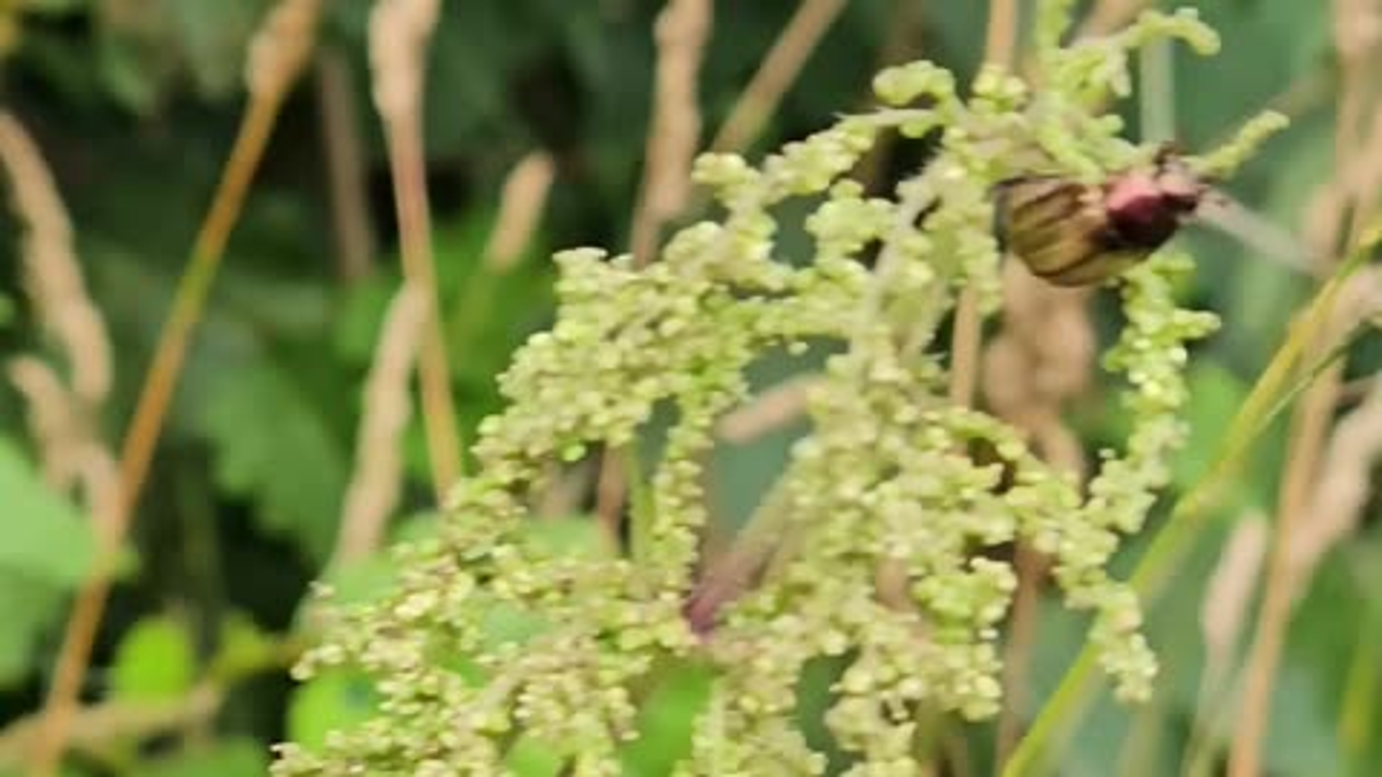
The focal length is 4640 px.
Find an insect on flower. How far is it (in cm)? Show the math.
Location: (1118, 220)
Opposite edges: (994, 225), (1288, 237)
Apparent size = √((1288 − 994)² + (237 − 225)²) = 294 px
True size ≈ 1.4 cm
Depth = focal length × true size ÷ apparent size = 4640 × 1.4 ÷ 294 = 22.1 cm
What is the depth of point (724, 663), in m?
0.21
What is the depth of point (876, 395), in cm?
21.2
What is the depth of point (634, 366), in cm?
21.4
